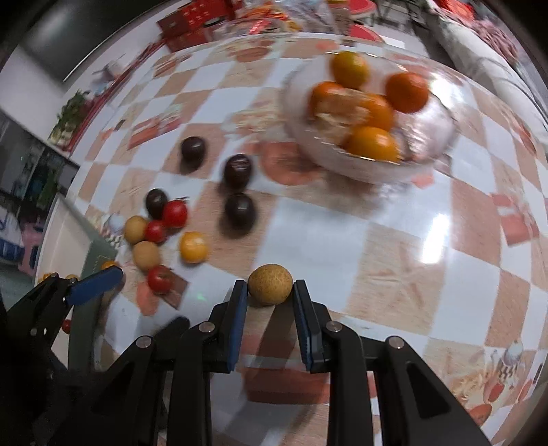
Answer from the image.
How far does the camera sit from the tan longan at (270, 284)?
11.3 cm

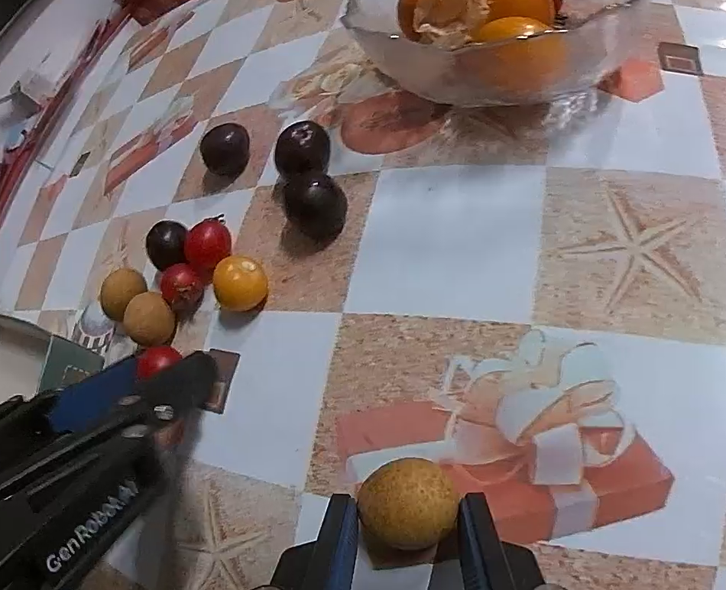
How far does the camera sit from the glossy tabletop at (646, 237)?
13.4 cm

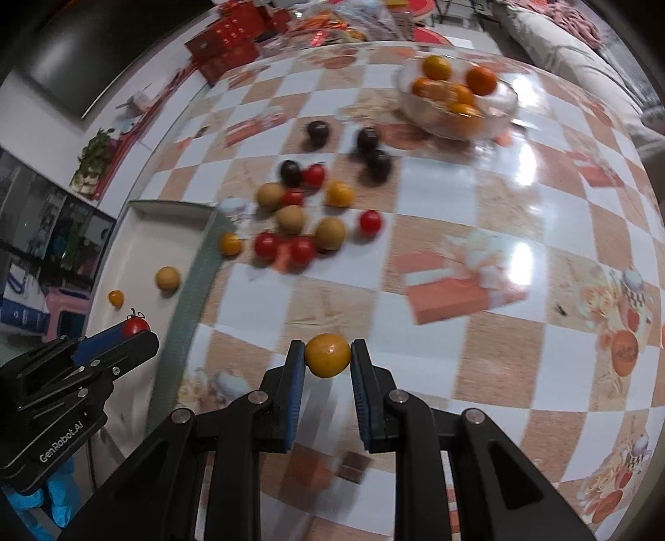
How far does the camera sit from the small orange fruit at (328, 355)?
10.9 cm

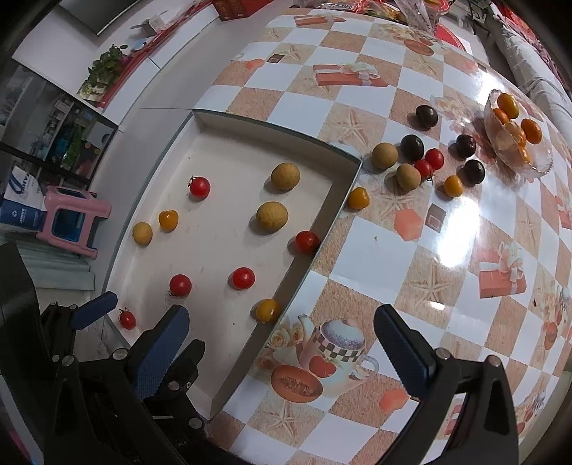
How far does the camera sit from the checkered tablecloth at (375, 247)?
18.8 cm

